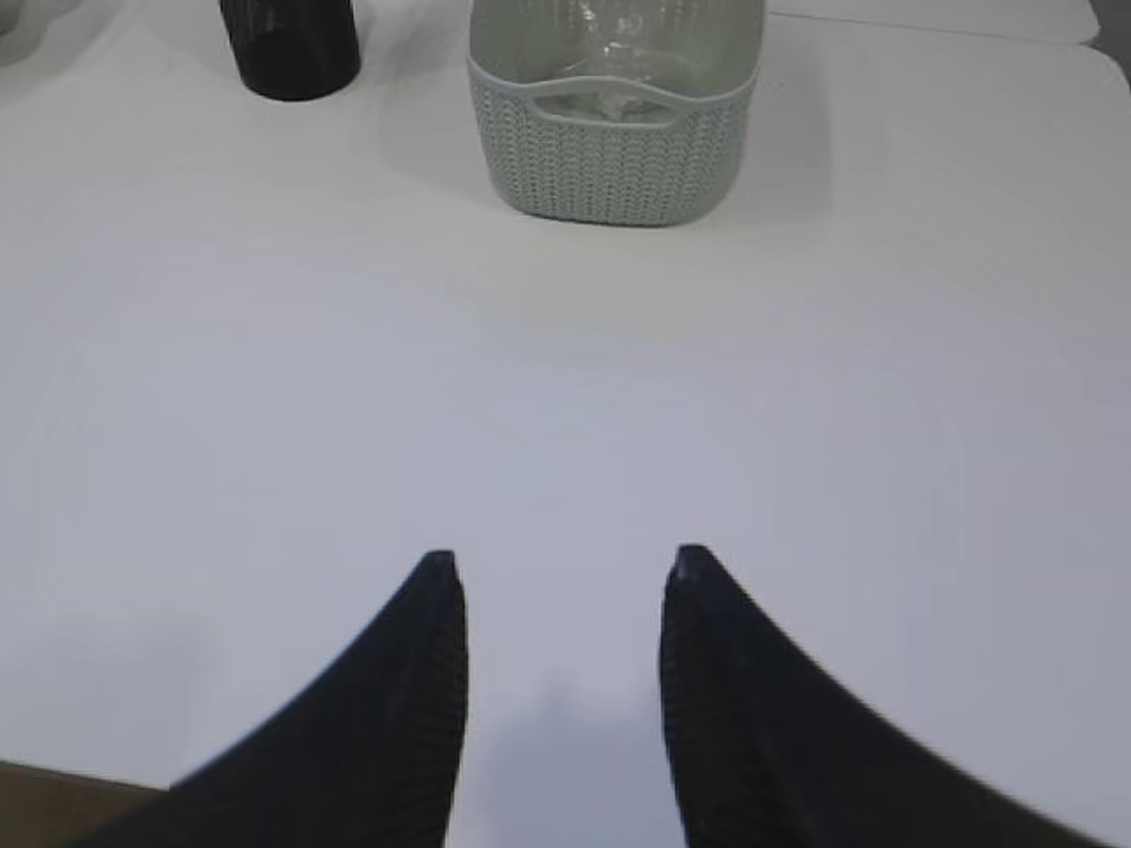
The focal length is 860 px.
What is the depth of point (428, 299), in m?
0.46
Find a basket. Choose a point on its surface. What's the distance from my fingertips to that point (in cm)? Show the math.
Where the fingertips would meet: pixel (561, 573), depth ≈ 12.1 cm
Basket: pixel (608, 170), depth ≈ 45.4 cm
Forward = object depth − fingertip depth = 45.4 − 12.1 = 33.3 cm
Right of the fingertips ≈ 2.2 cm
Down from the fingertips ≈ -14.1 cm
Total distance = √(forward² + right² + down²) = √(33.3² + 2.2² + (-14.1)²) = 36.2 cm
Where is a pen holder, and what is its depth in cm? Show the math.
Pixel: (287, 45)
Edges: (234, 51), (357, 51)
Size in pixels = 357 − 234 = 123 px
Actual size ≈ 7.6 cm
Distance from the camera = focal length × actual size / size in pixels = 860 × 7.6 / 123 = 53.1 cm
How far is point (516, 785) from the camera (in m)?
0.31
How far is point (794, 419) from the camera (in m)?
0.41
